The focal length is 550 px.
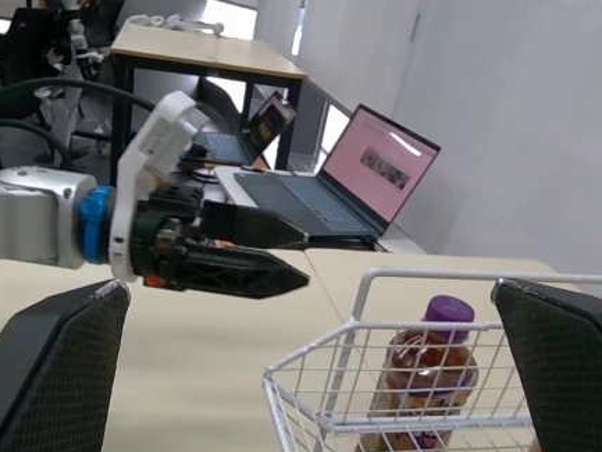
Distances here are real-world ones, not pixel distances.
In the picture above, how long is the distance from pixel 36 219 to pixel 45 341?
0.27 meters

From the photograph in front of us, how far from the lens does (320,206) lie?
116.5 centimetres

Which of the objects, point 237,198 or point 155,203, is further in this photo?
point 237,198

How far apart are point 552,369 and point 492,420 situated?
0.20 metres

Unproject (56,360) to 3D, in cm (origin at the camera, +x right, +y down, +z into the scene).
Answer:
(-3.2, 1.7, 6.8)

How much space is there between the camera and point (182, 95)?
11.87 inches

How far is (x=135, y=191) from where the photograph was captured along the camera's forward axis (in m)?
0.31

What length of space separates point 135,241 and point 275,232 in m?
0.10

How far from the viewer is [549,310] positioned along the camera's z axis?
0.09m

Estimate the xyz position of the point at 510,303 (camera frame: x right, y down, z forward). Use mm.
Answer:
(39, 15, 102)

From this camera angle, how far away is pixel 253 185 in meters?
1.22

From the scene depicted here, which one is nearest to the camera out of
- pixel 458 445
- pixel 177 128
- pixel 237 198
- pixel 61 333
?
pixel 61 333

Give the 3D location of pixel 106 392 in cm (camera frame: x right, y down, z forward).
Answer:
(-3.2, 2.7, 8.7)

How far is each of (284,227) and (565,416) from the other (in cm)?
29.9

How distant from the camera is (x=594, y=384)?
0.249 ft

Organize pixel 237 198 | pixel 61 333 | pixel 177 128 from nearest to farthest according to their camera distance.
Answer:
pixel 61 333, pixel 177 128, pixel 237 198

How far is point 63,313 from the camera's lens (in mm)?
75

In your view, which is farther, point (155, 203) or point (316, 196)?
point (316, 196)

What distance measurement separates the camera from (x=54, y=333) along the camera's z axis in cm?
7.1

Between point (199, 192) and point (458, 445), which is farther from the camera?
point (458, 445)

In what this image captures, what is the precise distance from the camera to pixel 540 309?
91 millimetres

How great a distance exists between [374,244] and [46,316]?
1.03 metres
